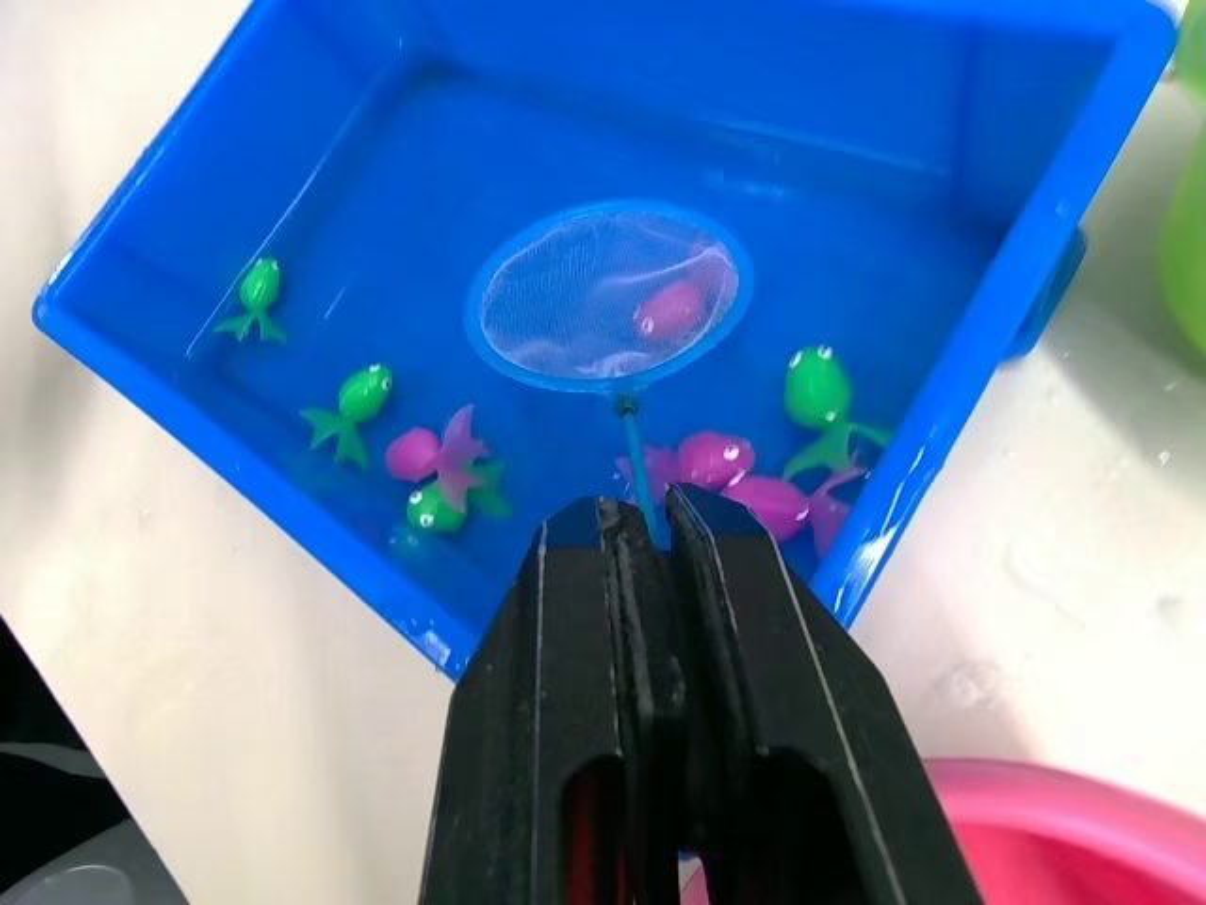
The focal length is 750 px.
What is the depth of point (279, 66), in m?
0.291
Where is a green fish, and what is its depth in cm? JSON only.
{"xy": [366, 391], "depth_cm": 25.7}
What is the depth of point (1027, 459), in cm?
19.6
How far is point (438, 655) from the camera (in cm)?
15.1
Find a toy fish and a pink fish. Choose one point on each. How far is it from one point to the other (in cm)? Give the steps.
Toy fish: at (818, 394), depth ~ 20.0 cm
Pink fish: at (417, 457), depth ~ 24.0 cm
Difference across the image ~ 11.9 cm
Depth difference = 24.0 - 20.0 = 4.0 cm
Distance = sqrt(difference across the image**2 + depth difference**2) = sqrt(11.9**2 + 4.0**2) = 12.6 cm
